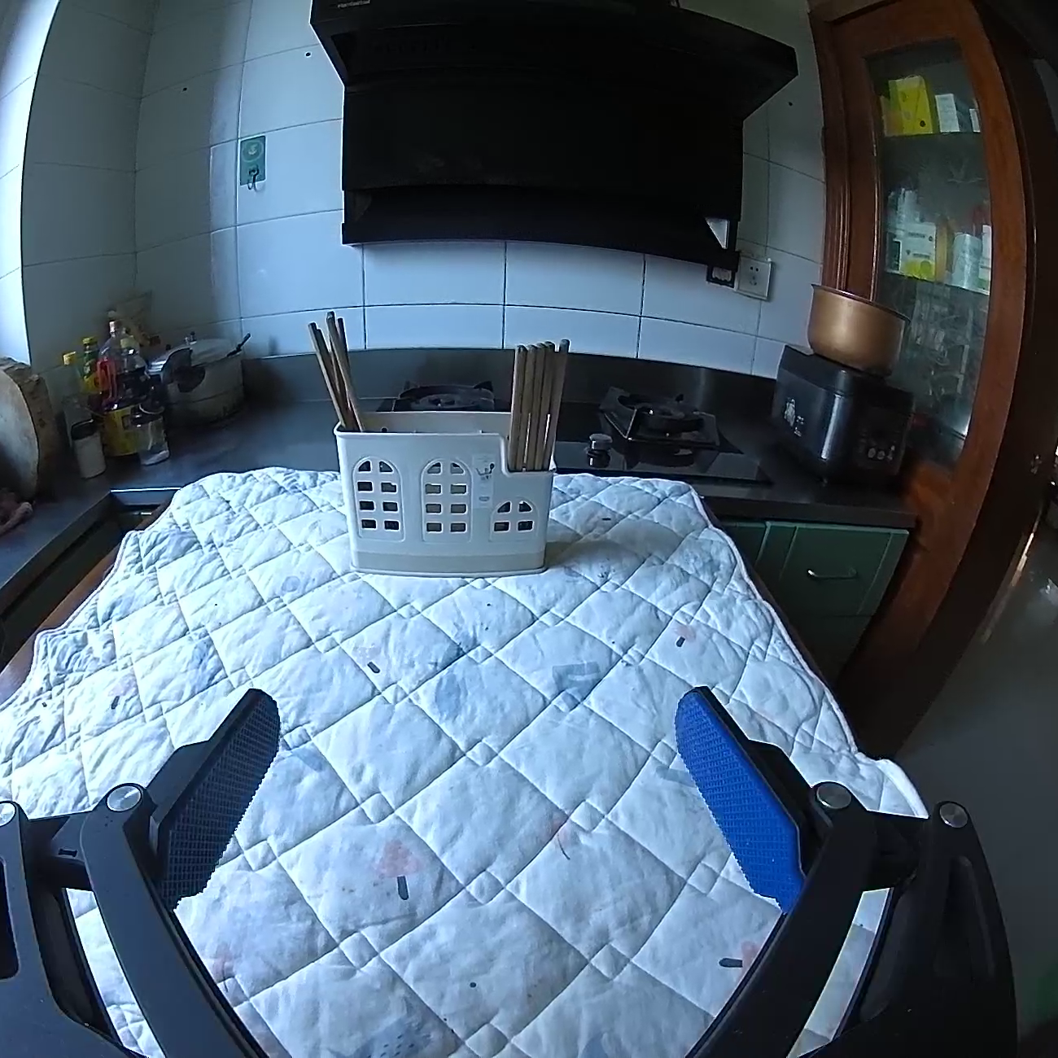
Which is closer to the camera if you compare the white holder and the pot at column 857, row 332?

The white holder.

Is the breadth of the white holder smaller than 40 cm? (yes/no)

Yes.

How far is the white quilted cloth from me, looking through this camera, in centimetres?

31 cm.

